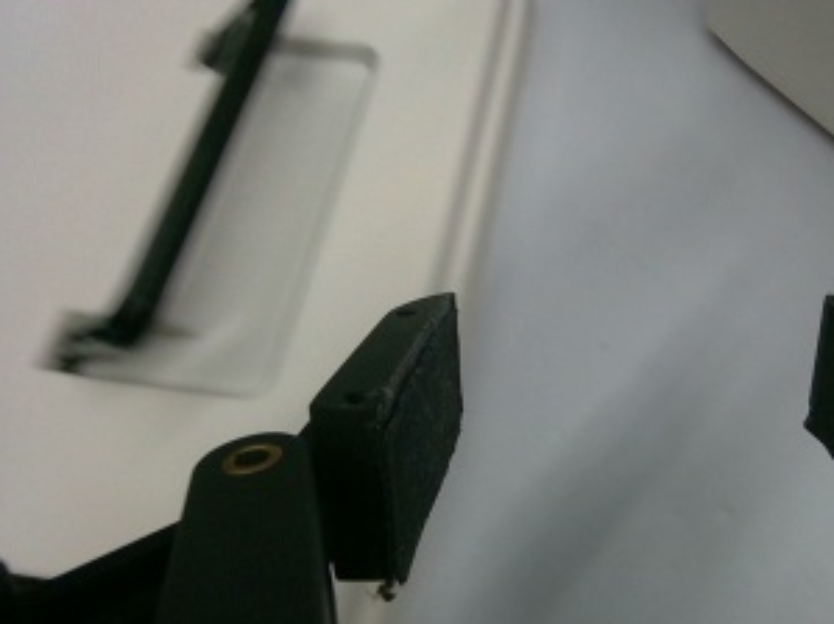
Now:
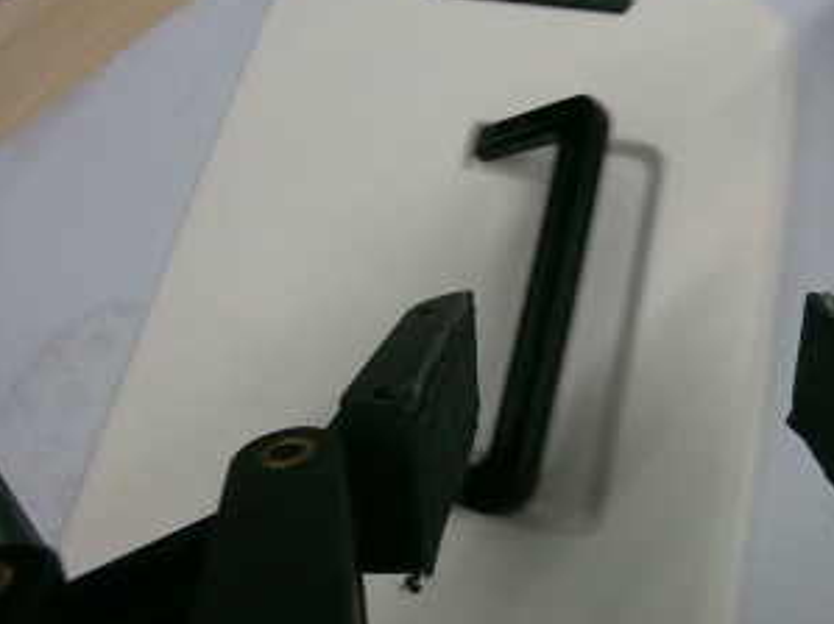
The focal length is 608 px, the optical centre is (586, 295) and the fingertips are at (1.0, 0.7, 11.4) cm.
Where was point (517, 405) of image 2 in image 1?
[154, 279]
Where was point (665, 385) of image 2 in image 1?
[350, 284]
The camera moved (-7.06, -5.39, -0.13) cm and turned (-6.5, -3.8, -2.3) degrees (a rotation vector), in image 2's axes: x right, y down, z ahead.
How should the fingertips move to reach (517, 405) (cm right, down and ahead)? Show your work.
Same point in image 1: (154, 279)
Lens distortion: small
With the camera's turn undone = (154, 279) rotated by (6.5, 3.8, 2.3) degrees = (210, 196)
Disparity in x = 210 − 517 = -307 px
Pixels from centre = 210 − 586 = -376 px
Depth = (focal length × move right − pixels from centre × move ahead) ÷ disparity = (608 × (-7.06) − (-376) × (-0.13)) ÷ (-307) = (-4292.48 − 48.88) ÷ (-307) = -4341.36 ÷ (-307) = 14.1 cm
Right of the camera = (x − centre x) × depth ÷ focal length = (517 − 586) × 14.1 ÷ 608 = -1.6 cm
Down from the camera = (y − centre y) × depth ÷ focal length = (405 − 295) × 14.1 ÷ 608 = 2.6 cm
Offset = (right, down, depth) − fingertips = (-1.6, 2.6, 14.1) − (1.0, 0.7, 11.4) = (-2.6, 1.9, 2.7) cm
Between the fingers? no
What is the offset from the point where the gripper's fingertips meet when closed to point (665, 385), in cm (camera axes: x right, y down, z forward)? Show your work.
Same point in image 1: (350, 284)
Lens distortion: small
With the camera's turn undone = (350, 284) rotated by (6.5, 3.8, 2.3) degrees = (395, 207)
Disparity in x = 395 − 665 = -270 px
Pixels from centre = 395 − 586 = -191 px
Depth = (focal length × move right − pixels from centre × move ahead) ÷ disparity = (608 × (-7.06) − (-191) × (-0.13)) ÷ (-270) = (-4292.48 − 24.83) ÷ (-270) = -4317.31 ÷ (-270) = 16.0 cm
Right of the camera = (x − centre x) × depth ÷ focal length = (665 − 586) × 16.0 ÷ 608 = 2.1 cm
Down from the camera = (y − centre y) × depth ÷ focal length = (385 − 295) × 16.0 ÷ 608 = 2.4 cm
Offset = (right, down, depth) − fingertips = (2.1, 2.4, 16.0) − (1.0, 0.7, 11.4) = (1.1, 1.7, 4.6) cm
Between the fingers? no
